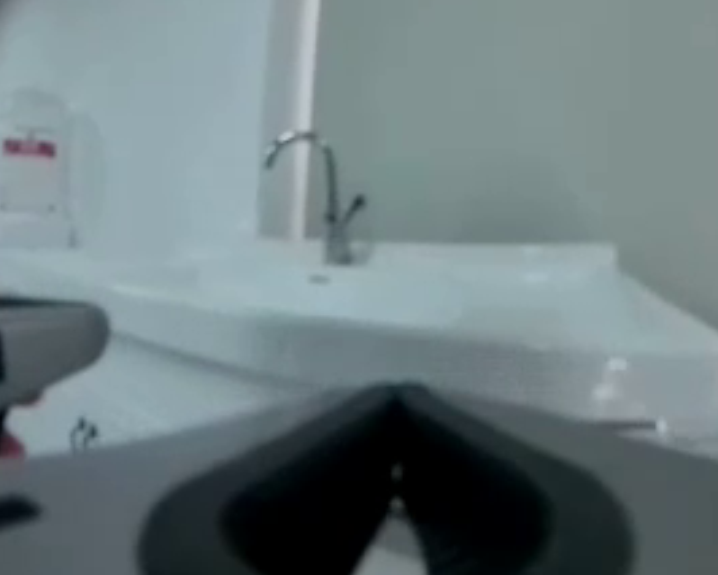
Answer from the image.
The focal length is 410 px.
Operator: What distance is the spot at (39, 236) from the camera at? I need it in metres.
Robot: Approximately 1.315 m
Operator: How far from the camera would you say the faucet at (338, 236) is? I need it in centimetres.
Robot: Approximately 77.9 cm
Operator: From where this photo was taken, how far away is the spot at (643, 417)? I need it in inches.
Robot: Approximately 8.5 in
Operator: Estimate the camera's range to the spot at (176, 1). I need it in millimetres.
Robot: Approximately 1050 mm
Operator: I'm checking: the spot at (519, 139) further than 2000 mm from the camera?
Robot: No
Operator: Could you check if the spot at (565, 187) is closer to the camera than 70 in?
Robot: Yes
